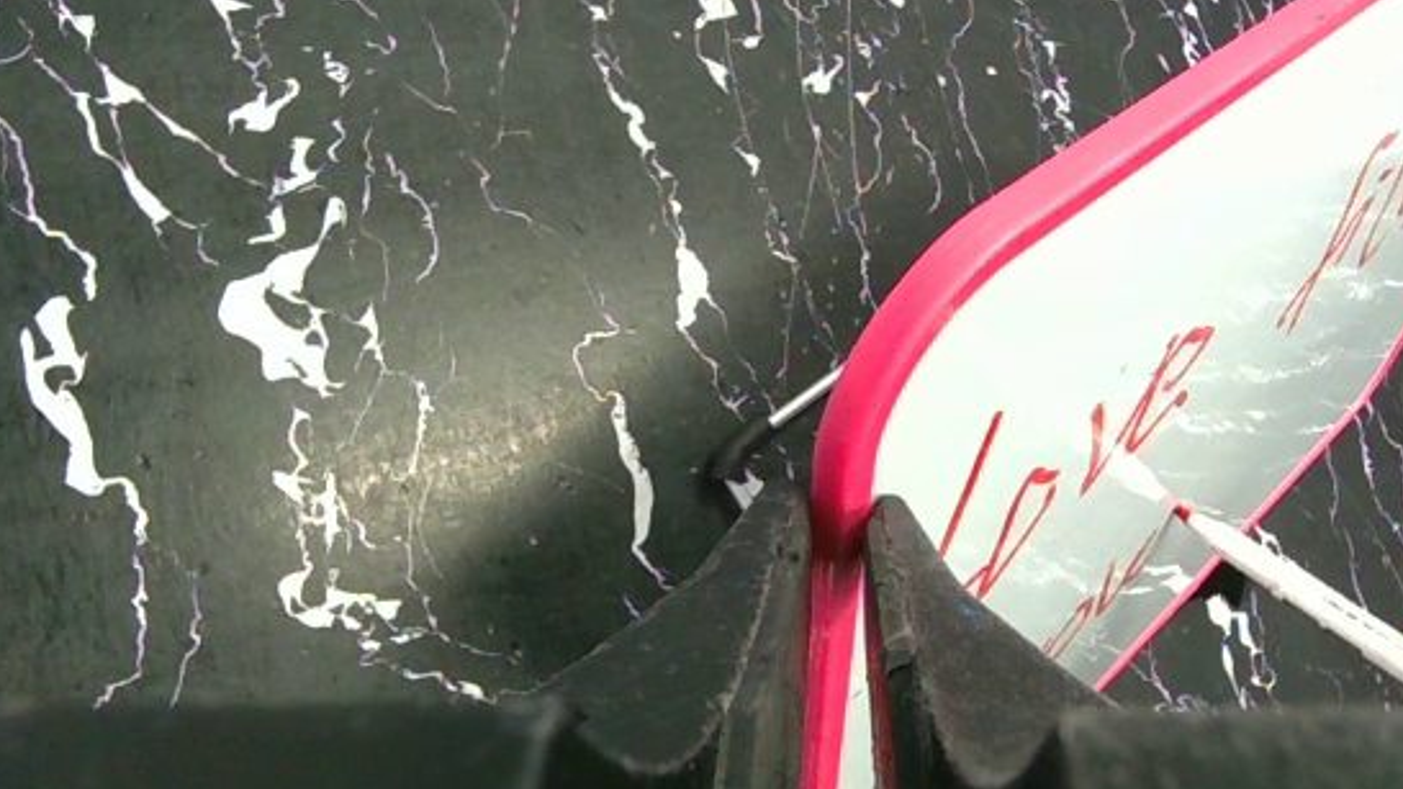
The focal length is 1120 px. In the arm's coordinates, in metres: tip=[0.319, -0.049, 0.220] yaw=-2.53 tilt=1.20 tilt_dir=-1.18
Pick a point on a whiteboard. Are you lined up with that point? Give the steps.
Whiteboard: pixel (1162, 312)
Going straight down, the gripper lands at: (498, 593)
Error right in the picture ≈ 0.064 m
Error up in the picture ≈ 0.038 m
Picture right, in the arm's axes = (cos(yaw), sin(yaw)) = (cos(-2.53), sin(-2.53)) = (-0.819, -0.574)
Picture up, in the arm's axes = (-sin(yaw), cos(yaw)) = (0.574, -0.819)
Move = error right × picture right + error up × picture up = 0.064 × (-0.819, -0.574) + 0.038 × (0.574, -0.819) = (-0.031, -0.068) m
Goal = tip + move = (0.319, -0.049) + (-0.031, -0.068) = (0.288, -0.117) m
Length of the move = √((-0.031)² + (-0.068)²) = 0.075 m
Lined up (within 0.02 m)? 0.075 ≥ 0.02, so no
